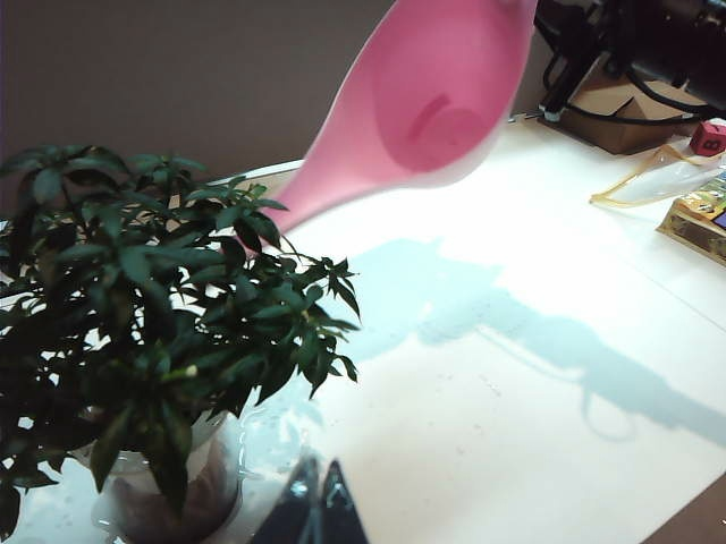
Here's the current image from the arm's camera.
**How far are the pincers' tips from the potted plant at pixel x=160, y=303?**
roughly 14.5 cm

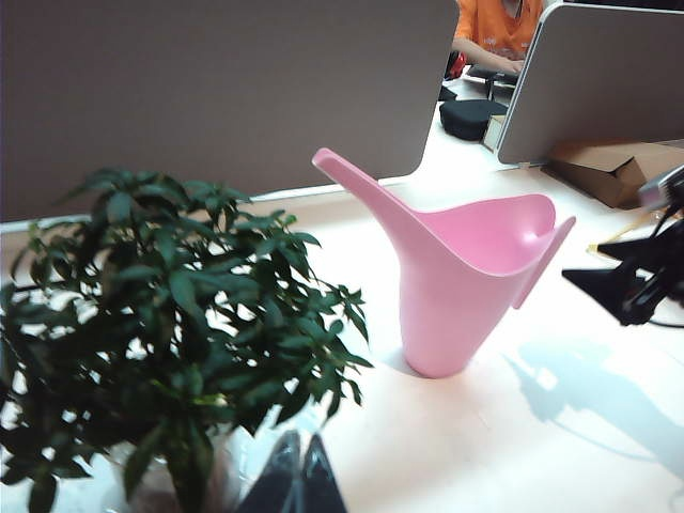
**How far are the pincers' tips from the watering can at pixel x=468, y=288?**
roughly 38.9 cm

